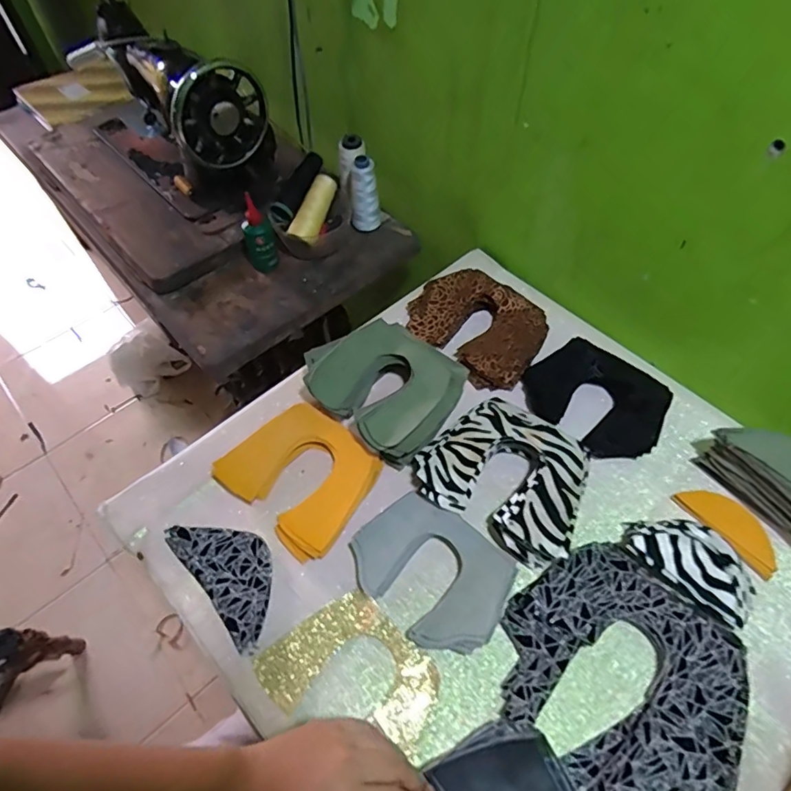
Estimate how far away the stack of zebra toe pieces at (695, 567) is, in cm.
51.8
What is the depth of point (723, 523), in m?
0.55
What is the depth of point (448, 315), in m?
0.67
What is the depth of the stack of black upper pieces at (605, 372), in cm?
62.9
